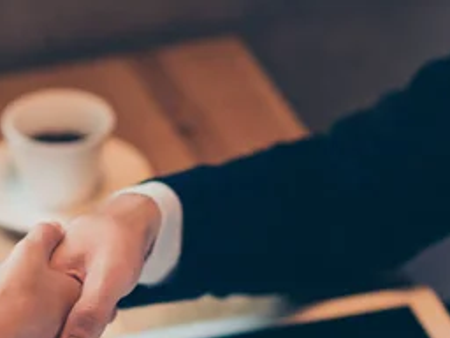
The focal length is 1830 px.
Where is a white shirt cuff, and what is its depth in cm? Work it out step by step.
Pixel: (166, 231)
Opposite edges: (159, 182), (162, 280)
Size in the image = sqrt((162 - 159)^2 + (280 - 182)^2) = 98 px
True size: about 6.8 cm
Depth = focal length * true size / size in the image = 1830 * 6.8 / 98 = 127.0 cm
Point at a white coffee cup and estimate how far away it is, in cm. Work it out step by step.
Pixel: (58, 145)
Opposite edges: (55, 208), (60, 88)
Size in the image = sqrt((60 - 55)^2 + (208 - 88)^2) = 120 px
True size: about 8.9 cm
Depth = focal length * true size / size in the image = 1830 * 8.9 / 120 = 135.7 cm
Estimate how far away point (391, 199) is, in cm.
131.5
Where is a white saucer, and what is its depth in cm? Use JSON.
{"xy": [9, 191], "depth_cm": 139.3}
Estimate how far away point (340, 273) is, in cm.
130.5
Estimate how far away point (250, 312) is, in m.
1.290
